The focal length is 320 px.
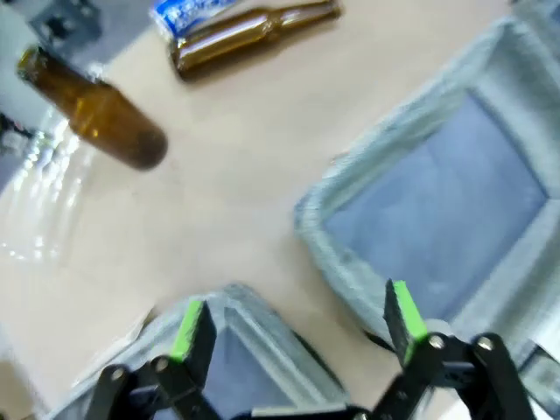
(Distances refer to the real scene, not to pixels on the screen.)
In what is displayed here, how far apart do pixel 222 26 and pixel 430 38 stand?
0.249 metres

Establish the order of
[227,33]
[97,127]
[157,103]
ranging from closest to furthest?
[97,127]
[227,33]
[157,103]

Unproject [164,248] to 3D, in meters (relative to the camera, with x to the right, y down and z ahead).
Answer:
(-0.121, 0.034, 0.312)

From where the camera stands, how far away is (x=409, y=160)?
0.980 feet

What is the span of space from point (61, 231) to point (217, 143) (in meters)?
0.225

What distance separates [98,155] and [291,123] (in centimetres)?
23.2

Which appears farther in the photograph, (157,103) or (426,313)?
(157,103)

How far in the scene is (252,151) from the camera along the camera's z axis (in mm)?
317

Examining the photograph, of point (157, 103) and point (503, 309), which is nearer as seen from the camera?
point (503, 309)

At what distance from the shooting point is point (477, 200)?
287 mm

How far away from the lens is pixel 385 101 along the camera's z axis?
312 millimetres

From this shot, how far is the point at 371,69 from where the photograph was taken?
1.044ft

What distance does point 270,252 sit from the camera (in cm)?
30.4

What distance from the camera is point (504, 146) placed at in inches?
11.34

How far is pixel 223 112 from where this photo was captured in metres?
0.325

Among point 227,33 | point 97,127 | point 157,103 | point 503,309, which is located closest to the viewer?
point 97,127

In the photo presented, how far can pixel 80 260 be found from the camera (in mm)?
318

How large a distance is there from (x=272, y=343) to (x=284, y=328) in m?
0.042

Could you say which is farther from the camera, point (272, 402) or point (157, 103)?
point (157, 103)

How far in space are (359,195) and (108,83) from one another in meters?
0.249

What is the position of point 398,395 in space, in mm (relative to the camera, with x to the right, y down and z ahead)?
(31, 48, 71)

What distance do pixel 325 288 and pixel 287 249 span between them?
2.06 inches

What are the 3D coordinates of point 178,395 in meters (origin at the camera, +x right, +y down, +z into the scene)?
(-0.030, 0.052, 0.079)
